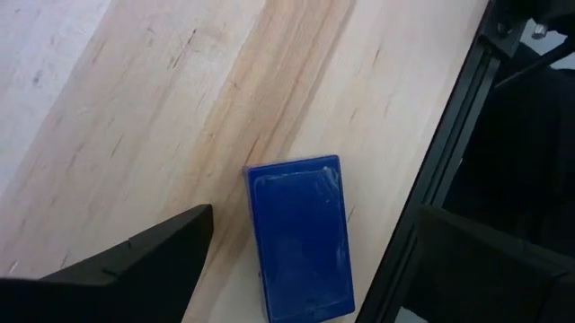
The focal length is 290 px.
When the black frame rail at pixel 440,170 and the blue block at pixel 298,235 are compared by distance to the camera, the closer is the blue block.
From the lens, pixel 298,127 is about 11.0 centimeters away.
Looking through the camera, pixel 450,227 is about 8.7 centimeters away.
The z-distance from the camera to pixel 409,281 is 13.1 centimeters.
The z-distance from the camera to pixel 23,184 is 8.5 centimeters.
Along the camera's viewing axis, pixel 331,229 is 9.6 centimeters out.
In camera coordinates, pixel 82,231 has a depth of 9.0 centimeters.
